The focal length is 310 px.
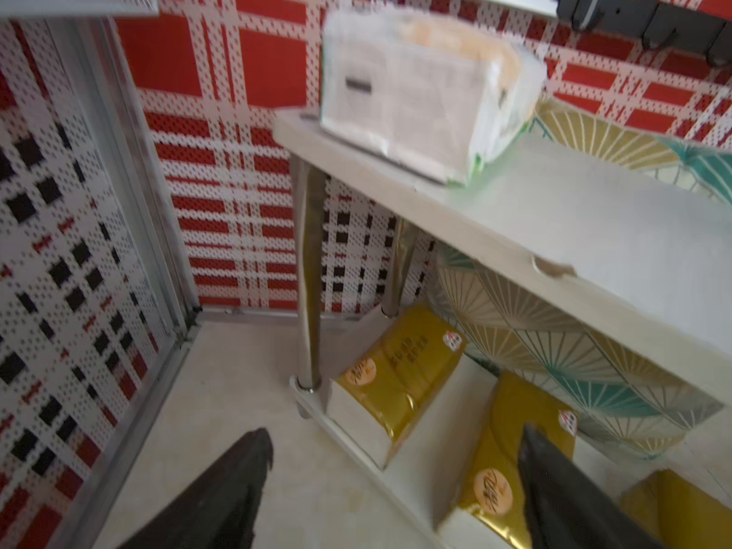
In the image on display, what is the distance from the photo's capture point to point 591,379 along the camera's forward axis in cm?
32.4

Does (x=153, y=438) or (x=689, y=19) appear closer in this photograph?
(x=689, y=19)

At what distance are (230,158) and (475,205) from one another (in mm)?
366

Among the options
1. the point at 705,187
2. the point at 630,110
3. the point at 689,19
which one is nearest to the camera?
the point at 705,187

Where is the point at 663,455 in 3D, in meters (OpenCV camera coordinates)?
(0.440, 0.251, 0.423)

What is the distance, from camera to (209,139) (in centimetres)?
39.5

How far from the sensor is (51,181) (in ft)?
1.018

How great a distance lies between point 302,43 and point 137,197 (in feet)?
0.857

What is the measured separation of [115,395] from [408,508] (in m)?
0.392

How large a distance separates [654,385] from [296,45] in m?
0.496

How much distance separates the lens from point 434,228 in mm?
147

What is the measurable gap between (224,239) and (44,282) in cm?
20.5

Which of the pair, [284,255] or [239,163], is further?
[284,255]

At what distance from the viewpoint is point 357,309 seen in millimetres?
596

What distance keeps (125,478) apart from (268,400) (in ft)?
0.509

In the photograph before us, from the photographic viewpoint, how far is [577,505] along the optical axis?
0.061 metres

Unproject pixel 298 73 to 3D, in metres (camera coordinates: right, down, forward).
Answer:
(-0.073, -0.209, 0.347)

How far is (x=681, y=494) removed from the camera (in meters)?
0.255

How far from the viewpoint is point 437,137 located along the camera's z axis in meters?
0.138

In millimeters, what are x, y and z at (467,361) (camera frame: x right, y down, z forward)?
(147, 116, 432)

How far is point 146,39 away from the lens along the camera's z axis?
1.080ft

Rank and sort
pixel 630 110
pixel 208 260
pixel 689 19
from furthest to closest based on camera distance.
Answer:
1. pixel 208 260
2. pixel 630 110
3. pixel 689 19

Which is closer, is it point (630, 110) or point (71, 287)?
point (71, 287)
